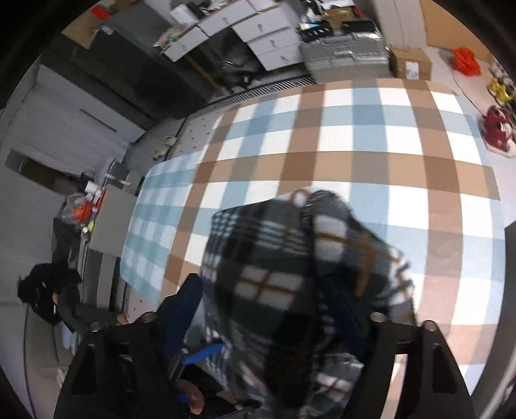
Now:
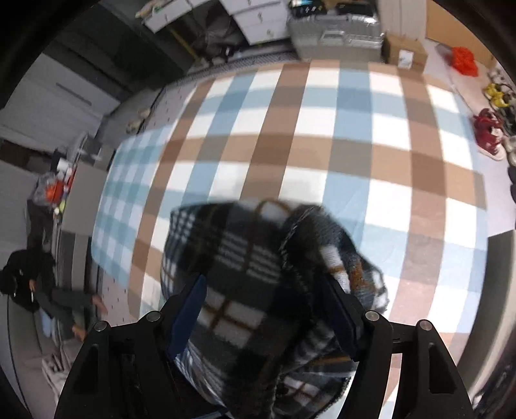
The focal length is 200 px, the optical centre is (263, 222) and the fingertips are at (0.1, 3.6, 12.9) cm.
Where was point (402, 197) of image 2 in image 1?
[420, 197]
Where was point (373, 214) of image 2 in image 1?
[395, 216]
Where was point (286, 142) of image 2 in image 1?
[310, 160]
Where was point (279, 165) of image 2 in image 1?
[306, 181]
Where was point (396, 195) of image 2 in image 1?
[414, 197]
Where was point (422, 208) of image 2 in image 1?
[438, 206]
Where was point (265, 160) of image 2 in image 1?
[293, 177]
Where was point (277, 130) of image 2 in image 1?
[302, 149]
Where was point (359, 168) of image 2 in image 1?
[378, 176]
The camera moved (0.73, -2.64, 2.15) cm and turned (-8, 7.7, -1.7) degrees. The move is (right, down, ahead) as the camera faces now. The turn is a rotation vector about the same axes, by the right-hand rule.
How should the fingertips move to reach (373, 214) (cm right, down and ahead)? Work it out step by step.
In image 1: (395, 216)
Lens distortion: large, but it has little effect on this depth
Corrected for the turn = (395, 216) rotated by (8, -7.7, 1.7) degrees = (361, 193)
Parallax in y = 193 - 214 = -21 px
Pixels from centre = 193 - 222 = -29 px
Depth = (focal length × move down - pixels from centre × move ahead) / parallax = (200 × (-2.64) - (-29) × 2.15) / (-21) = (-528 - (-62.35)) / (-21) = -465.65 / (-21) = 22.2 cm
Right of the camera ≈ 13.8 cm
Down from the camera ≈ -1.0 cm
From the fingertips = (right, down, depth) - fingertips = (13.8, -1.0, 22.2) - (0.1, 3.6, 12.9) = (13.7, -4.6, 9.3) cm
Between the fingers? no
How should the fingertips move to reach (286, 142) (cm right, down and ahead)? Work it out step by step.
In image 1: (310, 160)
Lens distortion: too large to triangulate
Depth ≈ 30.1 cm
Right of the camera ≈ 3.7 cm
Down from the camera ≈ -12.8 cm
From the fingertips = (right, down, depth) - fingertips = (3.7, -12.8, 30.1) - (0.1, 3.6, 12.9) = (3.6, -16.4, 17.2) cm
Between the fingers? no
